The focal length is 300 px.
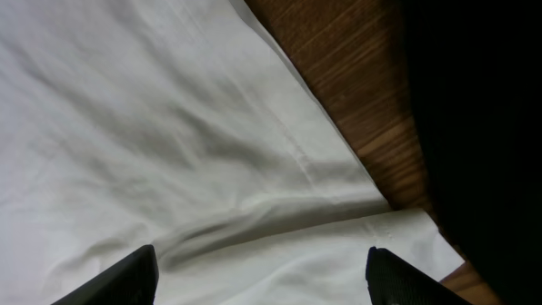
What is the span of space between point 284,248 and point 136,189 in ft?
0.332

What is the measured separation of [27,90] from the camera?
0.176 meters

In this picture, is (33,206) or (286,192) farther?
(33,206)

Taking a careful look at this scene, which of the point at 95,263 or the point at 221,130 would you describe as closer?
the point at 221,130

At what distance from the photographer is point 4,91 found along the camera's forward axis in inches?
7.08

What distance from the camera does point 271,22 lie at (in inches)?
5.17

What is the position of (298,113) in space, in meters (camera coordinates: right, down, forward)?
(0.014, -0.019, 0.146)

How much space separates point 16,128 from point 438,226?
264mm

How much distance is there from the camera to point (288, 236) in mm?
169

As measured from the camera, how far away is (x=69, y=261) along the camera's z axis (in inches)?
9.36

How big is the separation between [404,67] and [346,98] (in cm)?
2.7

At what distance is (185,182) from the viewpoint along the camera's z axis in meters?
0.178

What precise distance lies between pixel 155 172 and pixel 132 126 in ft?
0.099

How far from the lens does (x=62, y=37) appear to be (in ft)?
0.513

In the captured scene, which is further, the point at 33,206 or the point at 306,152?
the point at 33,206

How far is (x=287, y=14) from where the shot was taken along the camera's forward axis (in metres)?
0.129

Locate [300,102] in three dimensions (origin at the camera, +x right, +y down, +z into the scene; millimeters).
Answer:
(14, -24, 143)

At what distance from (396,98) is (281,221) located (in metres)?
0.092

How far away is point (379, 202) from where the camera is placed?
0.156m

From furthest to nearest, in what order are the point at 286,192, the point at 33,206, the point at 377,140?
the point at 33,206 → the point at 286,192 → the point at 377,140

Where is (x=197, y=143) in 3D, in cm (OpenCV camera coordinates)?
(-4.1, -0.5, 16.5)

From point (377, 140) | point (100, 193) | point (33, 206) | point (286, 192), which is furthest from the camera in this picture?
point (33, 206)

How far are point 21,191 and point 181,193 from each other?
13.4 centimetres
